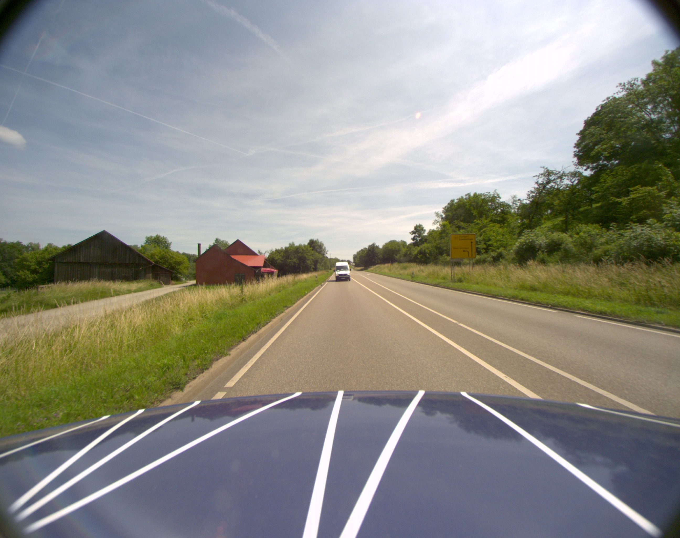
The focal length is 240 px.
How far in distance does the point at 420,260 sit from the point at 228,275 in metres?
41.6

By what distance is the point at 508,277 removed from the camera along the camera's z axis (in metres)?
14.7

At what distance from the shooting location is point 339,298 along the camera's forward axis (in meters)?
13.8

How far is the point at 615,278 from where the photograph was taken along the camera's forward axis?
32.9 feet

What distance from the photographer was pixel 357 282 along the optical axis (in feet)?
94.0

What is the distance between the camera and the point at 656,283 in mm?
7773

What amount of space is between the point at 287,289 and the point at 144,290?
24505 mm

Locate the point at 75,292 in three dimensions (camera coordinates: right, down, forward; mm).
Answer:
(-21430, 1670, 19267)

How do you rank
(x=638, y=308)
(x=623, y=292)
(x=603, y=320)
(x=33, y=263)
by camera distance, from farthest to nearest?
1. (x=33, y=263)
2. (x=623, y=292)
3. (x=638, y=308)
4. (x=603, y=320)

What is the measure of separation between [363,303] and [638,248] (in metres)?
19.0

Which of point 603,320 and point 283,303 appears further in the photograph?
point 283,303

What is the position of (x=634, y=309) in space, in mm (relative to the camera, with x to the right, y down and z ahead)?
(9197, 1183, 7490)

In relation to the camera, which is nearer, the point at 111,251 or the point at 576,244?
the point at 576,244

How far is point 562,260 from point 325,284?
73.7ft

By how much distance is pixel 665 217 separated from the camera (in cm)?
1664

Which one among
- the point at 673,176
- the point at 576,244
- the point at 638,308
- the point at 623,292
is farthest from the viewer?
the point at 673,176

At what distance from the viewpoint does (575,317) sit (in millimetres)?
7110

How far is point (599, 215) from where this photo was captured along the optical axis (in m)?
31.3

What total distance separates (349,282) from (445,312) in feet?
69.3

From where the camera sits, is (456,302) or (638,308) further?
(456,302)

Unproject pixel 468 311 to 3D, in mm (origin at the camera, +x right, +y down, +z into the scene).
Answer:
(4746, 1461, 8884)

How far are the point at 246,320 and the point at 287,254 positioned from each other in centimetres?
5758

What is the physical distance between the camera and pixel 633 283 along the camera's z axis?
9.23m
